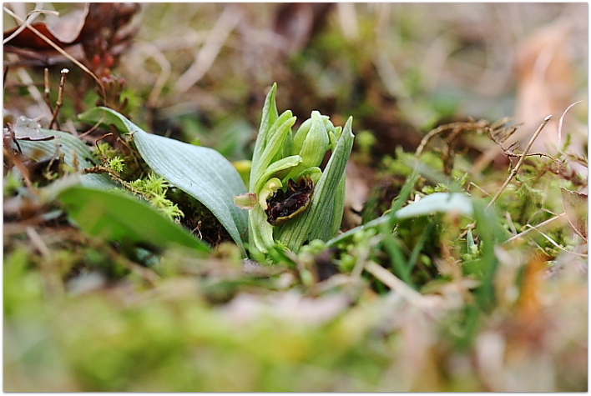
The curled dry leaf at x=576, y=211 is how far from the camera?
24.1 cm
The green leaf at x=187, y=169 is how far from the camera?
24.1 cm
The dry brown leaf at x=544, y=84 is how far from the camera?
41.2 cm
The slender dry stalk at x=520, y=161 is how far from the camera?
23.8 cm
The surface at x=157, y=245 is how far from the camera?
21.2 cm
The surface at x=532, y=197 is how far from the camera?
25.7 cm
